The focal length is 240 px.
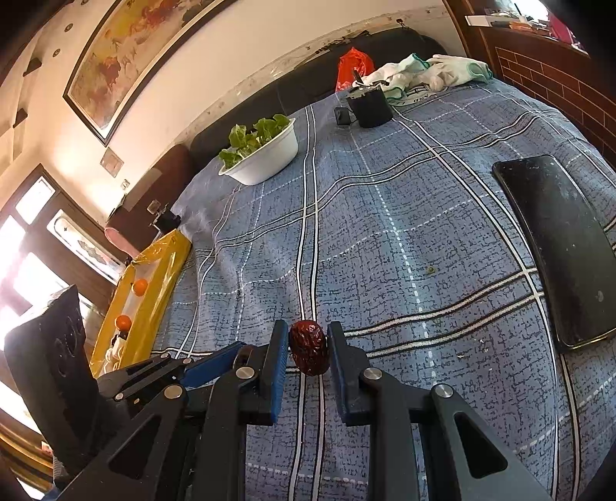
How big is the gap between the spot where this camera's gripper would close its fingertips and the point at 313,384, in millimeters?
39

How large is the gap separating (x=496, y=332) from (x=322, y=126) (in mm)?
406

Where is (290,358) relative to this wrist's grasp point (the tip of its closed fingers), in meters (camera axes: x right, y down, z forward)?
(-0.011, 0.026, 0.024)

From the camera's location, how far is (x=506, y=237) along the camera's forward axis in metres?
0.109

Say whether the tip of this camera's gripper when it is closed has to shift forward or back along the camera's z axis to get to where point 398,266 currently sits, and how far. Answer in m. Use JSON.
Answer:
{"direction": "forward", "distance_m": 0.021}

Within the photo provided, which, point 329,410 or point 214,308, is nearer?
point 329,410

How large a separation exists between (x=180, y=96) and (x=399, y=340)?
6.784 ft

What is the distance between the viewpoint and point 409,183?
0.187 meters

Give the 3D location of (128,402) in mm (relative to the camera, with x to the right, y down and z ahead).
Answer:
(-114, 88, 103)

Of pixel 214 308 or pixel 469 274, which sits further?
pixel 214 308

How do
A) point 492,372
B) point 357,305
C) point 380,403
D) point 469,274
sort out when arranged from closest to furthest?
1. point 380,403
2. point 492,372
3. point 469,274
4. point 357,305

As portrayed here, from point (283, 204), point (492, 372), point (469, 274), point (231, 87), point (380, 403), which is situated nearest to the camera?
point (380, 403)

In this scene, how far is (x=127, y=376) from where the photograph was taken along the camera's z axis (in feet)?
0.412

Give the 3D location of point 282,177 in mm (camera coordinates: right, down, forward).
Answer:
(-31, -127, 322)

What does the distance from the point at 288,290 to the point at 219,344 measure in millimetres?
84

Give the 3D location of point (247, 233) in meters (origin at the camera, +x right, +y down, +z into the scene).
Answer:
(-0.071, -0.041, 0.289)

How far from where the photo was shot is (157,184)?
4.476 ft

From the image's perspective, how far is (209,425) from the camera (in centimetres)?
5.2

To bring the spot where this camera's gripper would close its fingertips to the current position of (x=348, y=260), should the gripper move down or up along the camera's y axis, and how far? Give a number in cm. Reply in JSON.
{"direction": "up", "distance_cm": 4.1}

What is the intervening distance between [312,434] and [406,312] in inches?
3.67

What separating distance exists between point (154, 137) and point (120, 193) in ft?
3.319

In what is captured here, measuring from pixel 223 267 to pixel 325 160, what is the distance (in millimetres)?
185

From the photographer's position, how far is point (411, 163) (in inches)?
7.84

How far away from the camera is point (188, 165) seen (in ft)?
5.319

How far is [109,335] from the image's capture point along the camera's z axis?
0.364m

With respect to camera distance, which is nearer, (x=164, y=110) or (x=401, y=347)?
(x=401, y=347)

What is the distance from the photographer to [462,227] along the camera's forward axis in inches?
5.33
